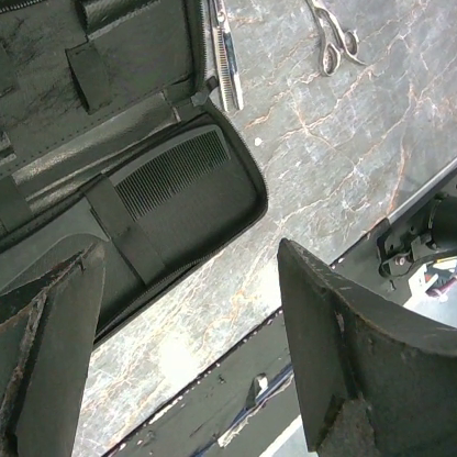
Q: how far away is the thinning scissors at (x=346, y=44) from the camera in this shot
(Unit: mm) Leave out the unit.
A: 402
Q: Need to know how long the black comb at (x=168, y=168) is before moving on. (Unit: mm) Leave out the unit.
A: 88
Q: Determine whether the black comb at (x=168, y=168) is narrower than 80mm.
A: Yep
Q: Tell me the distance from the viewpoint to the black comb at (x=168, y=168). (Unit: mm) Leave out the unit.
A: 304
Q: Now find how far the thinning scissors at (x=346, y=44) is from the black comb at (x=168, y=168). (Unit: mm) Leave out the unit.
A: 225
